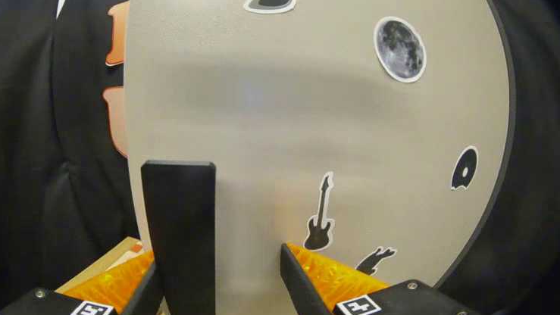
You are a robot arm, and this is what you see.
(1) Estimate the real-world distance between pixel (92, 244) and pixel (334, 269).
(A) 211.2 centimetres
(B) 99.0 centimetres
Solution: B
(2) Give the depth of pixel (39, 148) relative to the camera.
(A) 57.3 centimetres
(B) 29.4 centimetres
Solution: A
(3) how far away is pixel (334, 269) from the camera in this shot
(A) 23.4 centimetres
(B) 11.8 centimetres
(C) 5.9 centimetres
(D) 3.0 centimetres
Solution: B
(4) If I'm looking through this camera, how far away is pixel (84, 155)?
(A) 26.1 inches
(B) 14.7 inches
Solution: A
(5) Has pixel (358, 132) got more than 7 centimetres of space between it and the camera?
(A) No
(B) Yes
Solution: B
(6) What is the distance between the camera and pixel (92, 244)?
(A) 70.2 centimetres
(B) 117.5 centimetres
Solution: A
